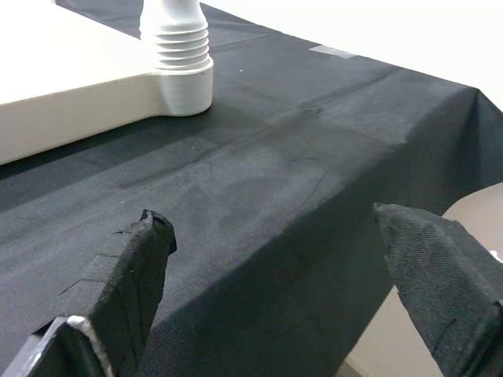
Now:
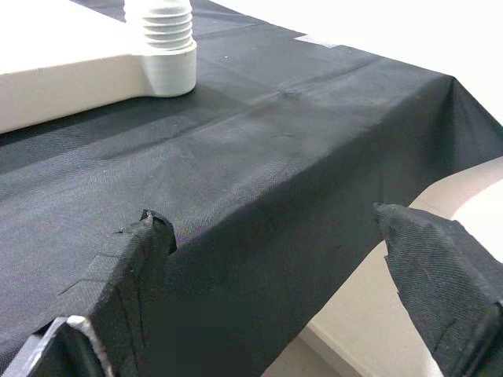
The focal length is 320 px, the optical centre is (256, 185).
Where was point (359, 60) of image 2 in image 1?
[377, 72]
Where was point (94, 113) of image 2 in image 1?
[110, 135]
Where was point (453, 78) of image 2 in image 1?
[478, 90]
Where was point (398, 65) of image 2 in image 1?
[419, 77]
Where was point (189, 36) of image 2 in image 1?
[206, 53]
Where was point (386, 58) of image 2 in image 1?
[405, 69]
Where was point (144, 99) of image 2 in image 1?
[160, 118]
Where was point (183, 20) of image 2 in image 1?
[199, 36]
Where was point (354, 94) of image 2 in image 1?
[376, 110]
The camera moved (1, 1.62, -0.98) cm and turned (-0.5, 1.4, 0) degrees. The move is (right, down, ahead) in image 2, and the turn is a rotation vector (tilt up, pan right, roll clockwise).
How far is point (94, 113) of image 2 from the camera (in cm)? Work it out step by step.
In image 1: (110, 135)
Lens distortion: small
Corrected for the turn = (110, 135) rotated by (0.5, -1.4, 0) degrees = (100, 132)
Shift in y = 132 − 113 = 19 px
Pixels from centre = 132 − 185 = -53 px
Depth = (focal length × move down − pixels from centre × move ahead) ÷ shift = (320 × 1.62 − (-53) × (-0.98)) ÷ 19 = (518.4 − 51.94) ÷ 19 = 466.46 ÷ 19 = 24.6 cm
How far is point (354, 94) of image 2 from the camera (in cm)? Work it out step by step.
In image 1: (376, 110)
Lens distortion: small
Corrected for the turn = (376, 110) rotated by (0.5, -1.4, 0) degrees = (367, 108)
Shift in y = 108 − 94 = 14 px
Pixels from centre = 108 − 185 = -77 px
Depth = (focal length × move down − pixels from centre × move ahead) ÷ shift = (320 × 1.62 − (-77) × (-0.98)) ÷ 14 = (518.4 − 75.46) ÷ 14 = 442.94 ÷ 14 = 31.6 cm
